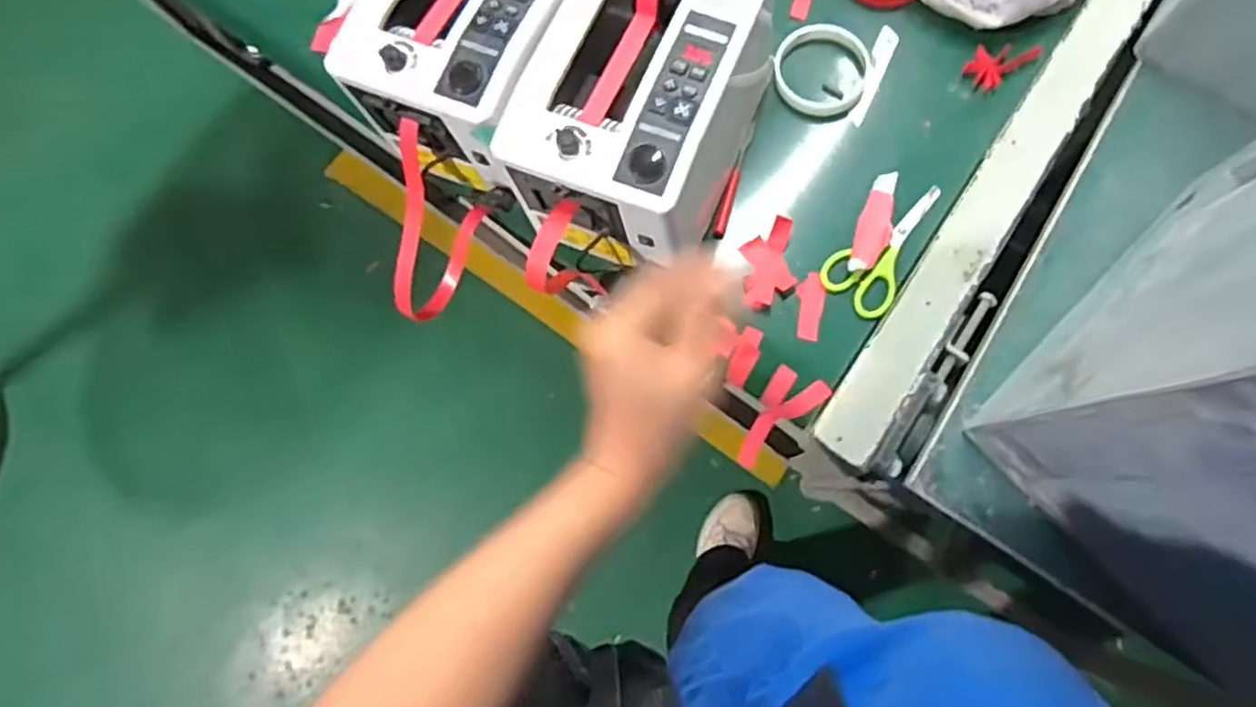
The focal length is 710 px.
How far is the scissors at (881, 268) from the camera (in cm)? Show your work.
Edge pixels: (937, 186), (855, 315)
Actual span parallel to the image plane ≈ 12.6 cm
Span in the image = sqrt((937 - 855)^2 + (315 - 186)^2) = 153 px
Depth = focal length * actual span / span in the image = 710 * 12.6 / 153 = 58.5 cm
